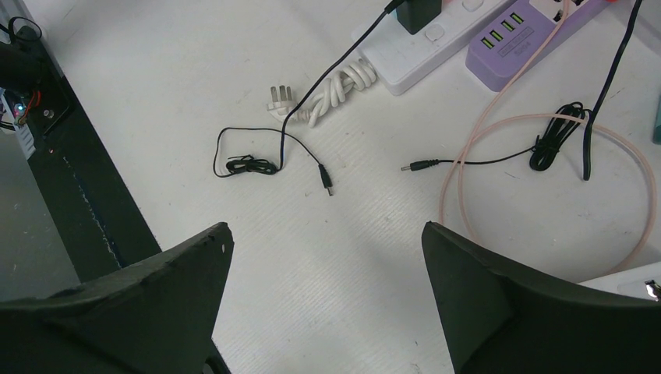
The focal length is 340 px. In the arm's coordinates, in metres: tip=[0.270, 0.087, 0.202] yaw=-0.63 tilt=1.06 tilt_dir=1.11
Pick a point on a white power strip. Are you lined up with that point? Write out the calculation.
White power strip: at (404, 54)
Going straight down, the gripper lands at: (385, 232)
Gap right in the image ~ 0.027 m
Gap up in the image ~ 0.166 m
Image right, in the arm's axes = (cos(yaw), sin(yaw)) = (cos(-0.63), sin(-0.63)) = (0.808, -0.589)
Image up, in the arm's axes = (-sin(yaw), cos(yaw)) = (0.589, 0.808)
Move = gap right * image right + gap up * image up = 0.027 * (0.808, -0.589) + 0.166 * (0.589, 0.808) = (0.120, 0.118) m
New position = tip + move = (0.270, 0.087) + (0.120, 0.118) = (0.390, 0.205) m
Length of the move = sqrt(0.120**2 + 0.118**2) = 0.168 m
Lined up (within 0.02 m)? 0.168 >= 0.02, so no
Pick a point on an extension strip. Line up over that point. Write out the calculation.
Extension strip: at (503, 47)
Going straight down, the gripper lands at: (385, 232)
Gap right in the image ~ 0.112 m
Gap up in the image ~ 0.157 m
Image right, in the arm's axes = (cos(yaw), sin(yaw)) = (cos(-0.63), sin(-0.63)) = (0.808, -0.589)
Image up, in the arm's axes = (-sin(yaw), cos(yaw)) = (0.589, 0.808)
Move = gap right * image right + gap up * image up = 0.112 * (0.808, -0.589) + 0.157 * (0.589, 0.808) = (0.183, 0.061) m
New position = tip + move = (0.270, 0.087) + (0.183, 0.061) = (0.453, 0.148) m
Length of the move = sqrt(0.183**2 + 0.061**2) = 0.193 m
Lined up to begin with (within 0.02 m)? 0.193 >= 0.02, so no
